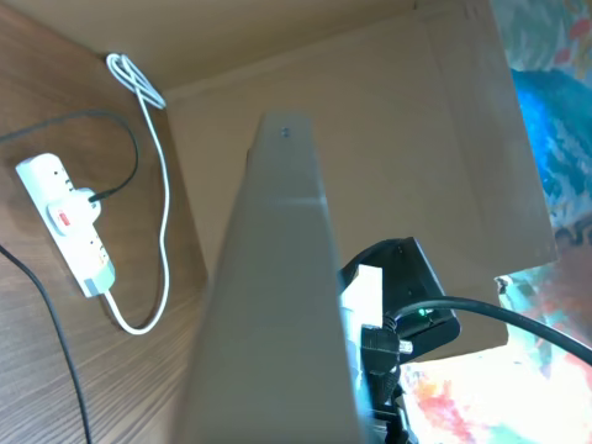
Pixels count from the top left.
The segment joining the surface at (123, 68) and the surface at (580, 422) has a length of 110.8 in.
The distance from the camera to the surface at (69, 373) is 19.5 in.
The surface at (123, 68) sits 31.0 in from the camera.
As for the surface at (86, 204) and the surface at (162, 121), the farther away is the surface at (162, 121).
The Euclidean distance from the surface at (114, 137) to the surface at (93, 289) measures 12.1 in.
